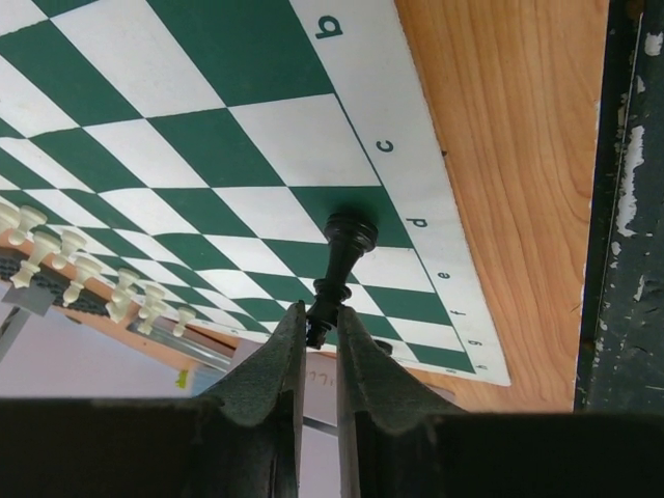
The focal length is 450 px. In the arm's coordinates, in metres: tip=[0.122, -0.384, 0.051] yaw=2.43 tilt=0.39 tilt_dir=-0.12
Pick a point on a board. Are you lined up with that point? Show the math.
Board: at (187, 123)
Going straight down, the gripper lands at: (337, 272)
Error right in the picture ≈ -0.059 m
Error up in the picture ≈ 0.031 m
Picture right, in the arm's axes = (cos(yaw), sin(yaw)) = (cos(2.43), sin(2.43)) = (-0.757, 0.653)
Picture up, in the arm's axes = (-sin(yaw), cos(yaw)) = (-0.653, -0.757)
Move = error right × picture right + error up × picture up = -0.059 × (-0.757, 0.653) + 0.031 × (-0.653, -0.757) = (0.024, -0.062) m
Target = tip + move = (0.122, -0.384) + (0.024, -0.062) = (0.146, -0.446) m
Length of the move = √(0.024² + (-0.062)²) = 0.066 m
Lined up (within 0.02 m)? 0.066 ≥ 0.02, so no
